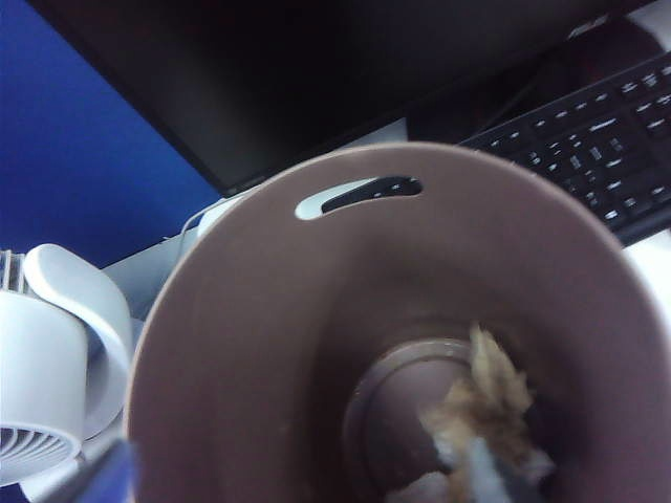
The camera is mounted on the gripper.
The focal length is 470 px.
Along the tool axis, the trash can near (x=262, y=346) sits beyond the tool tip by 16.0 cm.
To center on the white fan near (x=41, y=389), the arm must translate left.
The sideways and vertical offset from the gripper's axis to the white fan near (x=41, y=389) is 21.1 cm left and 17.4 cm down.
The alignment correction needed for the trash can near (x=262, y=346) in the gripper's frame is 4.2 cm left and 11.0 cm down.
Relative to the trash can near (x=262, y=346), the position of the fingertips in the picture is lower.
